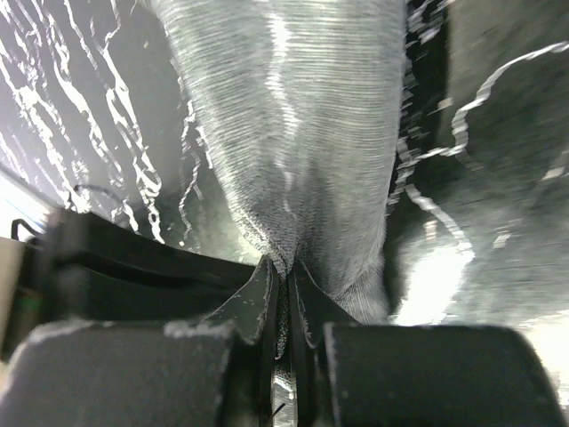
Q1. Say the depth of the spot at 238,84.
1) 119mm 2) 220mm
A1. 1

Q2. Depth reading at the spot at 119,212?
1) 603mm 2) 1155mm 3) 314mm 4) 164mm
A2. 3

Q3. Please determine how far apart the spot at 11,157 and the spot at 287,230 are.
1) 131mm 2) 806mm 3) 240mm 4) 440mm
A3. 4

